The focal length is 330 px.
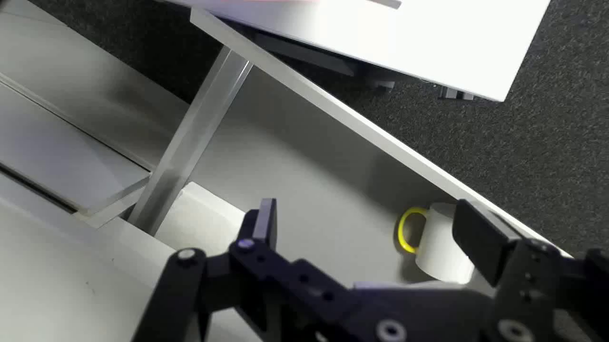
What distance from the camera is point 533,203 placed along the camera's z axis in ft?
3.866

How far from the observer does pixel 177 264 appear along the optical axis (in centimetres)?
10.4

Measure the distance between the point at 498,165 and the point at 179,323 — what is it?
1.296m

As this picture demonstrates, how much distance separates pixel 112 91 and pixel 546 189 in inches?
55.75

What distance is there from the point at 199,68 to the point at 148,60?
17.6cm

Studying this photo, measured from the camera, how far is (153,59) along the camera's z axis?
3.736ft

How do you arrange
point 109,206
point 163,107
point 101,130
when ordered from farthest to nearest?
point 163,107 > point 101,130 > point 109,206

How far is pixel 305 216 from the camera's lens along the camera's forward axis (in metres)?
0.544

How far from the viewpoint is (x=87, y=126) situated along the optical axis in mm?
598

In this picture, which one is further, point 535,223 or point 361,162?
point 535,223

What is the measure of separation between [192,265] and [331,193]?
43.6 centimetres

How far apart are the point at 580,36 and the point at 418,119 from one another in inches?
20.95

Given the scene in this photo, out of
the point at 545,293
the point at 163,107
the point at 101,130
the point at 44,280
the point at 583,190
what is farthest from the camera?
the point at 583,190

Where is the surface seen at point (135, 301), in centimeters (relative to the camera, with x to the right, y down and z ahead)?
(-19.0, 15.2, 37.7)

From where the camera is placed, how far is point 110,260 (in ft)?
1.191

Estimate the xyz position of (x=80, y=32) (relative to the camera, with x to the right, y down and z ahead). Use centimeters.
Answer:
(-76.2, -48.0, 113.1)

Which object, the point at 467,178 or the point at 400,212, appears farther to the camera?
the point at 467,178

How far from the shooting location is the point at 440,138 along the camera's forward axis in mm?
1136

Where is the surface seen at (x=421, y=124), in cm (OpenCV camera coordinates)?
(42.0, -15.9, 112.4)

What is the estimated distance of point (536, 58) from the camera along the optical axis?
104.1 centimetres

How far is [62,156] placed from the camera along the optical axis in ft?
1.574

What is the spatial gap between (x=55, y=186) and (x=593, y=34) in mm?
1427
